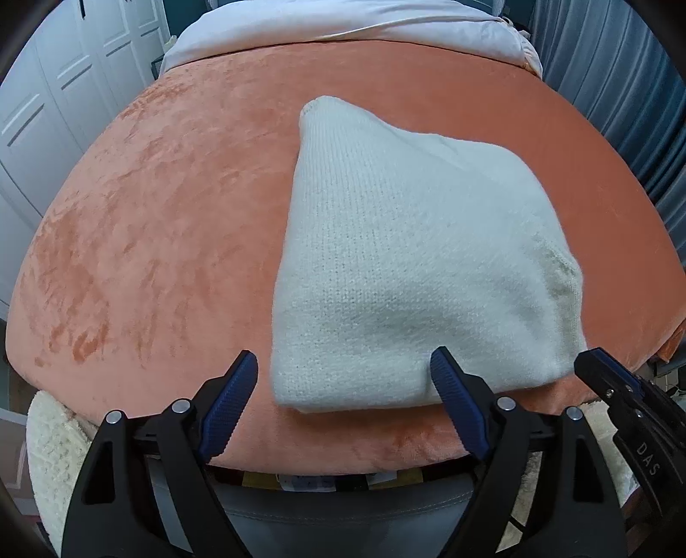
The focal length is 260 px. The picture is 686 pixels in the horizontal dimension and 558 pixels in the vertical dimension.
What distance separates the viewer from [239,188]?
259 mm

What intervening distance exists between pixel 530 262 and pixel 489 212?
0.045 metres

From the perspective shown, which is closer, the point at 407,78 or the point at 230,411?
the point at 230,411

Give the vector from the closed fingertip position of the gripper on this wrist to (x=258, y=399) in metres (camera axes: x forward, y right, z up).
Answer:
(0.037, -0.059, -0.050)

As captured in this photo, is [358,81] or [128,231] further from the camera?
[358,81]

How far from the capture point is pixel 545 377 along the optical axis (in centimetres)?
13.9

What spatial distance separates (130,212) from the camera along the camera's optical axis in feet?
0.806

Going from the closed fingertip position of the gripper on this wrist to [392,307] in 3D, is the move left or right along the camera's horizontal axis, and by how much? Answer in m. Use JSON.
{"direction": "right", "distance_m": 0.024}

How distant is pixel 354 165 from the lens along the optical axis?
0.517ft

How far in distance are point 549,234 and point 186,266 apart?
0.309m

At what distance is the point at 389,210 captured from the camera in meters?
0.140

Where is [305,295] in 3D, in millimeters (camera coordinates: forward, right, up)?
(123, -17, -8)

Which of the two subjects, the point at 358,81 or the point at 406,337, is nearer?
the point at 406,337

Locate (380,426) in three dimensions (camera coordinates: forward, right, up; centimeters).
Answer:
(16.3, 2.7, -10.2)

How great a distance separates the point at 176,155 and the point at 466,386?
0.417 m

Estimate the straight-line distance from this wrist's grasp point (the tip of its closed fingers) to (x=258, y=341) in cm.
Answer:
8.3

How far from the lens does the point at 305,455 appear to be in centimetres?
15.4

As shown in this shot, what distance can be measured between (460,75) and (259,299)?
74.7 cm

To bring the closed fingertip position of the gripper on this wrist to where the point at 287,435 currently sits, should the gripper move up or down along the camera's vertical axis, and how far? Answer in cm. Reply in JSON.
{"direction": "down", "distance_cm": 7.3}

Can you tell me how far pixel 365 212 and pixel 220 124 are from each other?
349 mm

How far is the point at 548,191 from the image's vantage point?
0.925 ft

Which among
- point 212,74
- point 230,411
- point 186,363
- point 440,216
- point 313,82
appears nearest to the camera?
point 230,411

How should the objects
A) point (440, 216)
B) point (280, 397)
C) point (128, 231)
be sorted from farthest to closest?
point (128, 231) > point (440, 216) > point (280, 397)

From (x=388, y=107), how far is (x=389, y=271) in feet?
1.177

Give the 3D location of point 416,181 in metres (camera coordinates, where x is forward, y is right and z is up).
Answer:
(0.156, 0.048, 0.062)

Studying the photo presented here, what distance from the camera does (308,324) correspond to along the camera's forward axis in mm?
120

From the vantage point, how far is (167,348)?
17.7 centimetres
